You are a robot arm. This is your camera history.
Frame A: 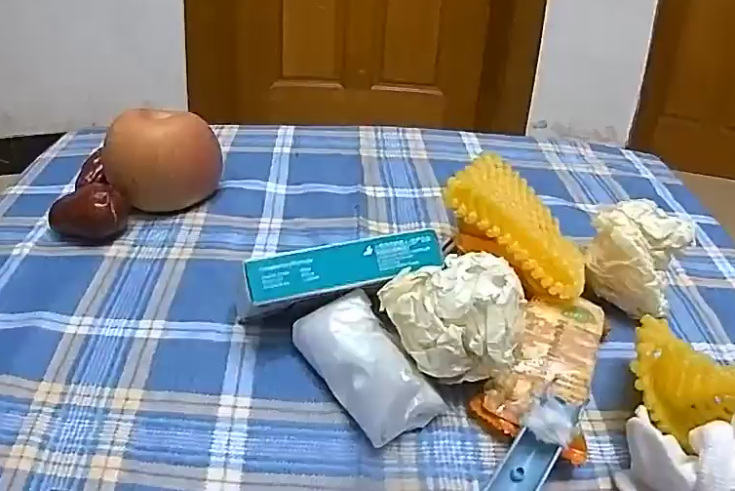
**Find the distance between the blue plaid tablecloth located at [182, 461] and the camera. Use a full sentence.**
Looking through the camera, the blue plaid tablecloth located at [182, 461] is about 21.8 centimetres away.

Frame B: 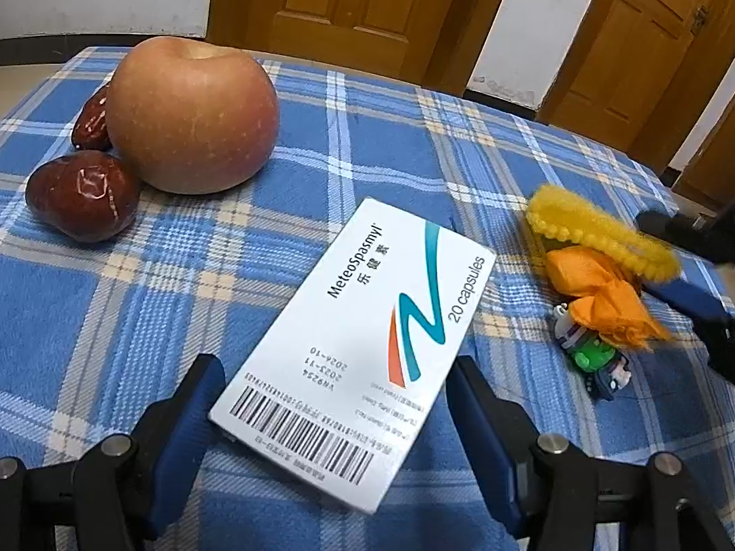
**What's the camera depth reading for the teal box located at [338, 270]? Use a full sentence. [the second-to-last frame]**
The z-distance from the camera to the teal box located at [338, 270] is 25.1 centimetres.

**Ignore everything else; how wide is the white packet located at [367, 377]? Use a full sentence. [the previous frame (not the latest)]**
Side to side, the width of the white packet located at [367, 377] is about 3.2 centimetres.

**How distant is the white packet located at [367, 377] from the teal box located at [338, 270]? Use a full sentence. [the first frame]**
Between the teal box located at [338, 270] and the white packet located at [367, 377], the distance is 5.2 centimetres.

